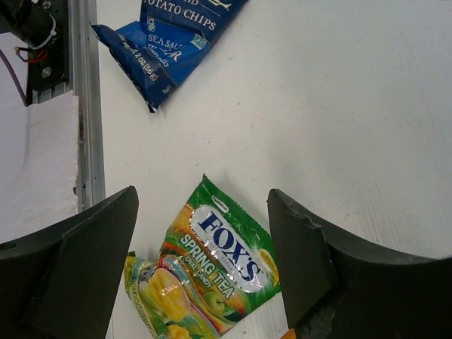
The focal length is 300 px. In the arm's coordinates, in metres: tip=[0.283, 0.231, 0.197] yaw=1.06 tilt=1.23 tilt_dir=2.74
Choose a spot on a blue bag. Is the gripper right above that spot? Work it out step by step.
Blue bag: at (186, 11)
Spot straight below the gripper: (256, 228)
Error right in the picture ≈ -0.072 m
Error up in the picture ≈ 0.265 m
Picture right, in the arm's axes = (cos(yaw), sin(yaw)) = (cos(1.06), sin(1.06)) = (0.489, 0.872)
Picture up, in the arm's axes = (-sin(yaw), cos(yaw)) = (-0.872, 0.489)
Move = error right · picture right + error up · picture up = -0.072 · (0.489, 0.872) + 0.265 · (-0.872, 0.489) = (-0.266, 0.067) m
Goal = tip + move = (0.283, 0.231) + (-0.266, 0.067) = (0.017, 0.298) m
Distance to move = √((-0.266)² + 0.067²) = 0.274 m
Lined up (within 0.02 m)? 0.274 ≥ 0.02, so no
